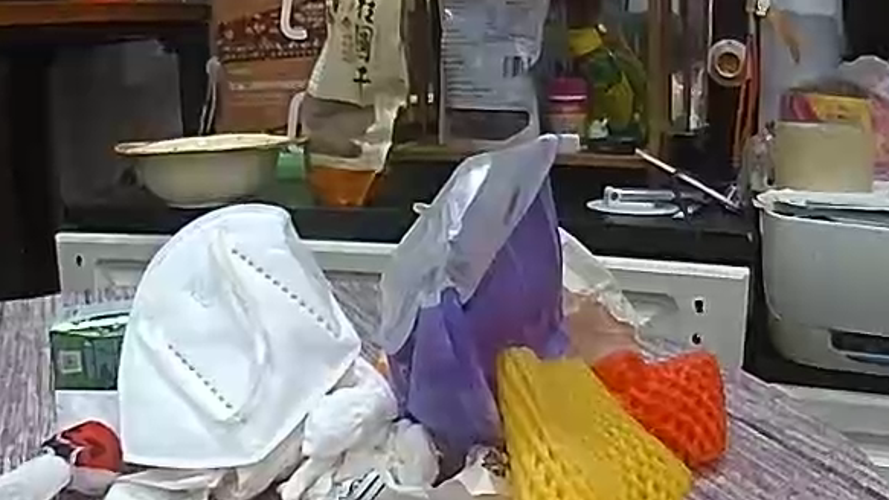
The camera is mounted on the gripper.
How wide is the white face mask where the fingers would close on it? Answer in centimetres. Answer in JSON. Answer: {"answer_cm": 10.4}
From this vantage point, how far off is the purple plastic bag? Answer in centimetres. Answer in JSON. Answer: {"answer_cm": 32.5}
